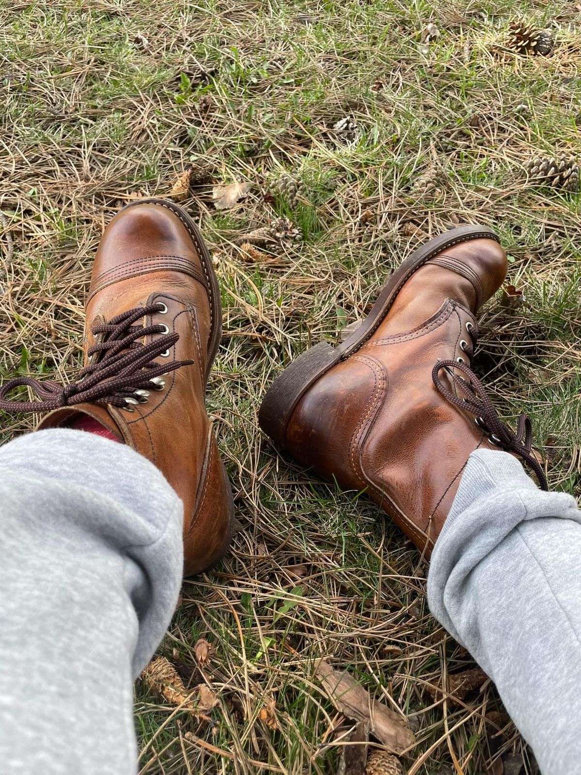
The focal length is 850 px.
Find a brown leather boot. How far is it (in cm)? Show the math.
Location: (403, 388)
Edge pixels: (356, 488), (475, 228)
Apparent size = sqrt((475 - 356)^2 + (488 - 228)^2) = 286 px
Real size ≈ 20.0 cm
Depth = focal length * real size / apparent size = 850 * 20.0 / 286 = 59.4 cm
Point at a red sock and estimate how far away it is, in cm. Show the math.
Location: (93, 427)
Edge pixels: (73, 419), (122, 441)
Apparent size = sqrt((122 - 73)^2 + (441 - 419)^2) = 54 px
Real size ≈ 3.2 cm
Depth = focal length * real size / apparent size = 850 * 3.2 / 54 = 50.4 cm
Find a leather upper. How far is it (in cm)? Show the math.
Location: (179, 405)
Edge pixels: (135, 206), (201, 569)
Apparent size = sqrt((201 - 135)^2 + (569 - 206)^2) = 369 px
Real size ≈ 25.7 cm
Depth = focal length * real size / apparent size = 850 * 25.7 / 369 = 59.2 cm
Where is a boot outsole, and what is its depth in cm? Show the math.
Location: (332, 356)
Edge pixels: (260, 423), (479, 225)
Apparent size = sqrt((479 - 260)^2 + (423 - 225)^2) = 295 px
Real size ≈ 21.3 cm
Depth = focal length * real size / apparent size = 850 * 21.3 / 295 = 61.4 cm
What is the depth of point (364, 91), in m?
0.81
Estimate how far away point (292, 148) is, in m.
0.77
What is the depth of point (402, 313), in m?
0.63
